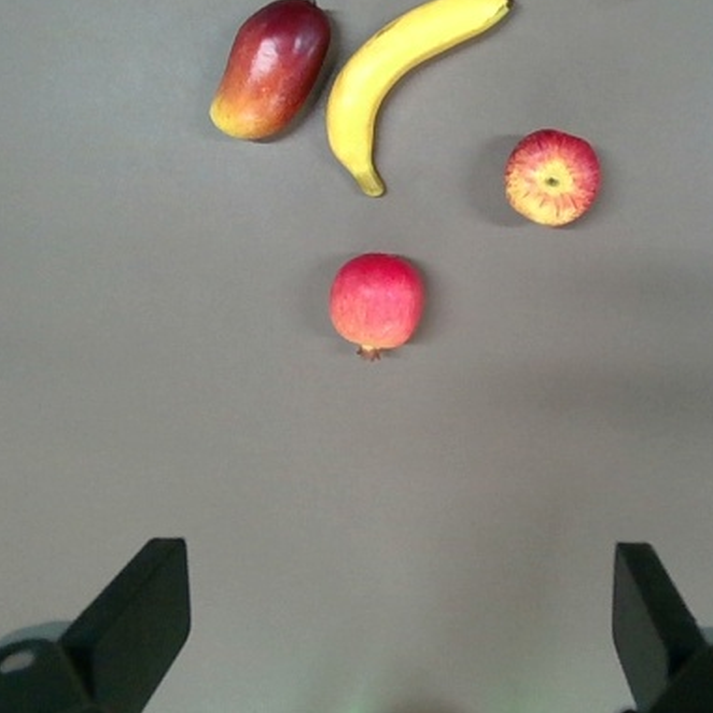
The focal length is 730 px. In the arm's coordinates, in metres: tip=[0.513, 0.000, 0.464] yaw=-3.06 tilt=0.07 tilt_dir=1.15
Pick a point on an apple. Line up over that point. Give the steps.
Apple: pixel (555, 172)
Going straight down, the gripper lands at: (453, 296)
Error right in the picture: about 0.080 m
Error up in the picture: about 0.103 m
Picture right, in the arm's axes = (cos(yaw), sin(yaw)) = (cos(-3.06), sin(-3.06)) = (-0.997, -0.082)
Picture up, in the arm's axes = (-sin(yaw), cos(yaw)) = (0.082, -0.997)
Move = error right * picture right + error up * picture up = 0.080 * (-0.997, -0.082) + 0.103 * (0.082, -0.997) = (-0.071, -0.109) m
Target = tip + move = (0.513, 0.000) + (-0.071, -0.109) = (0.442, -0.109) m
Length of the move = sqrt((-0.071)^2 + (-0.109)^2) = 0.130 m
Already lined up (within 0.02 m)? 0.130 >= 0.02, so no
